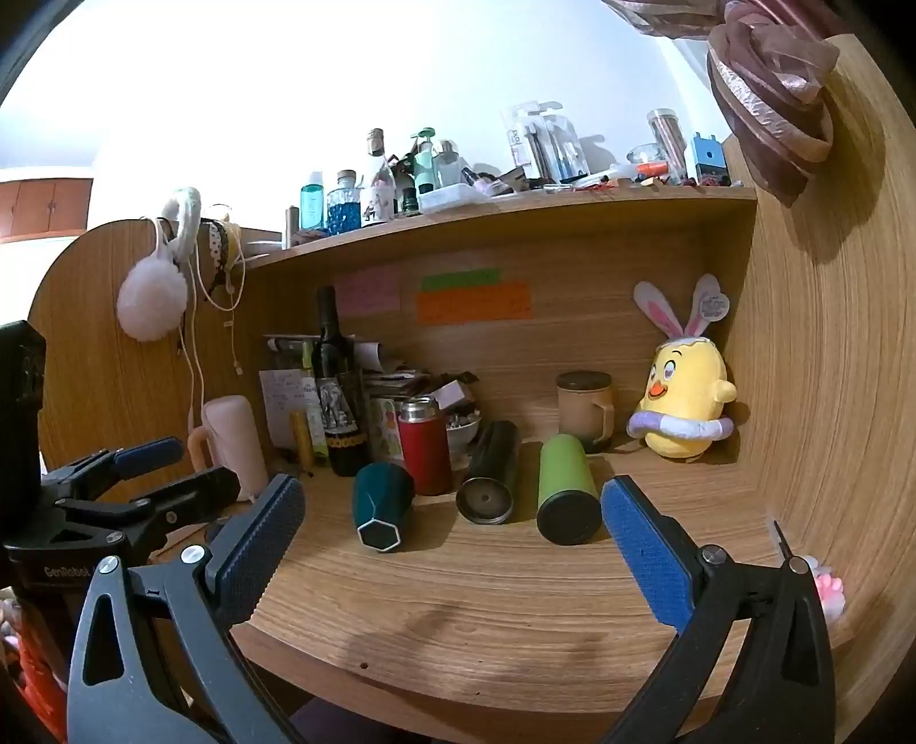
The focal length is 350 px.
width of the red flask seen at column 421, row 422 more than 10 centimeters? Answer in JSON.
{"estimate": false}
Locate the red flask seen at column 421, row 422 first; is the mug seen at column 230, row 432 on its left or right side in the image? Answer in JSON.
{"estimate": "left"}
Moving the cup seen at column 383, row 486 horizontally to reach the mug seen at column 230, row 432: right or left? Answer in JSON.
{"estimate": "left"}
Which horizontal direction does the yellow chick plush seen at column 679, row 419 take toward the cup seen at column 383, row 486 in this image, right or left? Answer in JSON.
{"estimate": "left"}
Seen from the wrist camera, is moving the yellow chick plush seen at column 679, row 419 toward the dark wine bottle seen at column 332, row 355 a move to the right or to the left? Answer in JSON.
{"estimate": "left"}
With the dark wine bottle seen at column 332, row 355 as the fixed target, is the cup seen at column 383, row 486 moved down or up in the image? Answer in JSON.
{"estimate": "up"}
